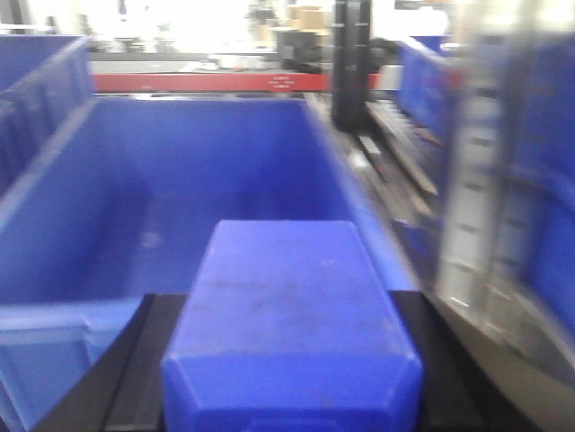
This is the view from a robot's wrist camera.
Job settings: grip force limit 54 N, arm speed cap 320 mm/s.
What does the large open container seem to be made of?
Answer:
Smooth plastic
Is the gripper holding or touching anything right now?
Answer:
A blue block-like object
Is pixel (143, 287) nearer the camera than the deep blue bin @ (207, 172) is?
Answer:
Yes.
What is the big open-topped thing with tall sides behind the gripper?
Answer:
It looks like a large blue storage bin or tote.
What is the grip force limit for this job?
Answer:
The grip force limit is 54 N.
